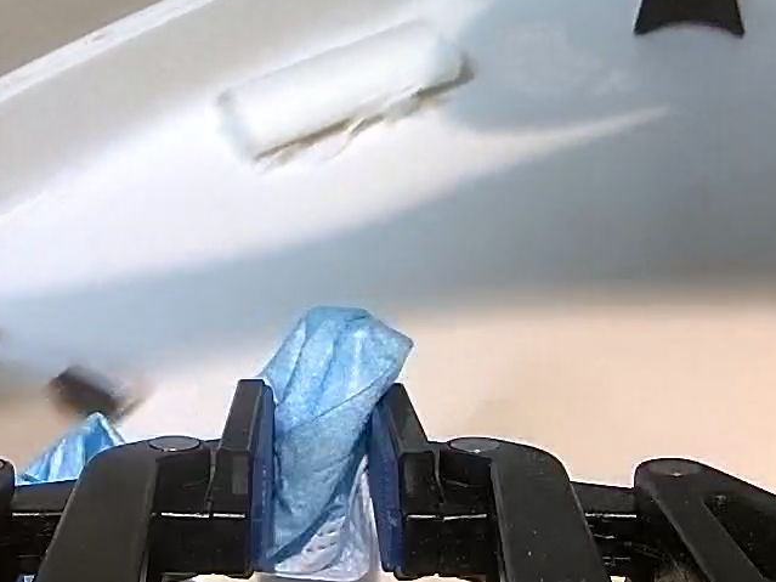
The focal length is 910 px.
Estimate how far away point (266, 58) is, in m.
0.481
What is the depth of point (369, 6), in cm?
51.3
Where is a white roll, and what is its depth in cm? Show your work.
Position in the image: (378, 78)
Edge pixels: (227, 132), (458, 49)
Size in the image = √((458 − 227)² + (132 − 49)²) = 245 px
Real size ≈ 11.6 cm
Distance = focal length × real size / size in the image = 910 × 11.6 / 245 = 43.1 cm
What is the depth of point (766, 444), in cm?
24.0
